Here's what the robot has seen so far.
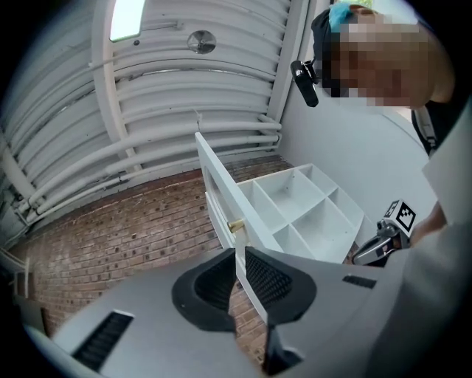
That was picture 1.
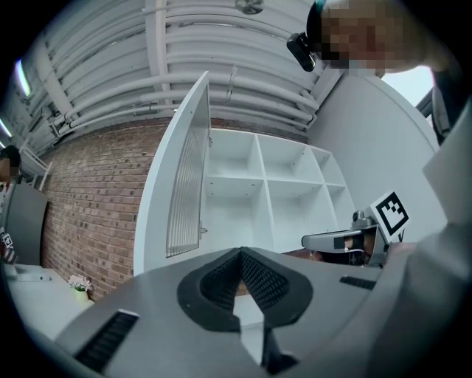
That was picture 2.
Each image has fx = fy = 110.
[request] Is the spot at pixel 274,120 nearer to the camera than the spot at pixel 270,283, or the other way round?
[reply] The spot at pixel 270,283.
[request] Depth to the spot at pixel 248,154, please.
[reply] ~0.75 meters.
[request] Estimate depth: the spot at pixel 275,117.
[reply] ~1.09 meters.
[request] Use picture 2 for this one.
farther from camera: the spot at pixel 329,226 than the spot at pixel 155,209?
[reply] Yep.
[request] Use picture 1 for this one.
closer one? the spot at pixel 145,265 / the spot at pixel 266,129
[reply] The spot at pixel 145,265.
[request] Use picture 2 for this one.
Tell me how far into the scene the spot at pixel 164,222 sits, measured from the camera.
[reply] ~0.13 meters.
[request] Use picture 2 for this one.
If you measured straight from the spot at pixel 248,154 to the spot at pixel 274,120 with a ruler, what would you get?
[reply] ~0.92 meters.
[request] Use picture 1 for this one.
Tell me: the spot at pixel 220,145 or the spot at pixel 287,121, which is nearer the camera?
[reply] The spot at pixel 220,145.
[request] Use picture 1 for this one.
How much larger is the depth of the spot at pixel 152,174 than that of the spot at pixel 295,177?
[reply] ~0.13 meters.
